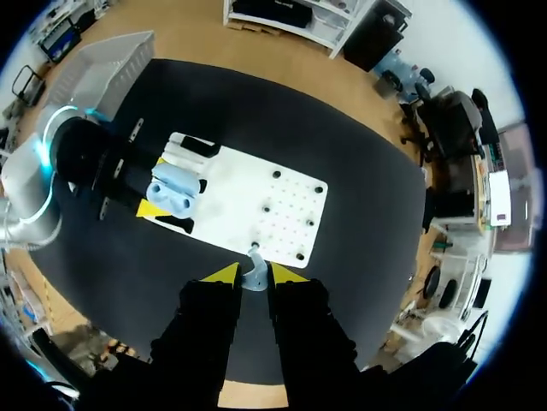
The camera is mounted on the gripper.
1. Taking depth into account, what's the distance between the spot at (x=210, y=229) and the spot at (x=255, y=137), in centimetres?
17.4 cm.
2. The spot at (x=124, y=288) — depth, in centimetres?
24.2 cm.
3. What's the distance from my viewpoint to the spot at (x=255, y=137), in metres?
0.309 m.
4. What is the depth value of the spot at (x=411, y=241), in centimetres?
35.7 cm.
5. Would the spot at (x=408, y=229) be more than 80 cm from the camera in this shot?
No.
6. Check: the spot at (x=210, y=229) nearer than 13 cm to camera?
No.
